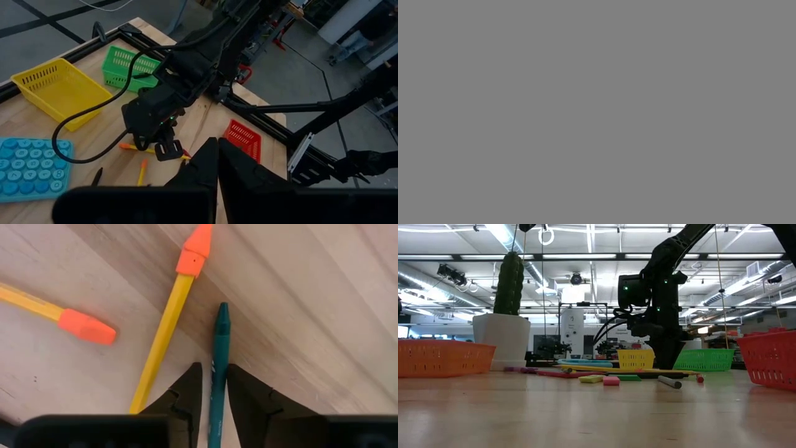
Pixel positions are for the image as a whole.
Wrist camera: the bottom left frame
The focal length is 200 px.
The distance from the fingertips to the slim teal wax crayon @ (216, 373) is 12 mm.
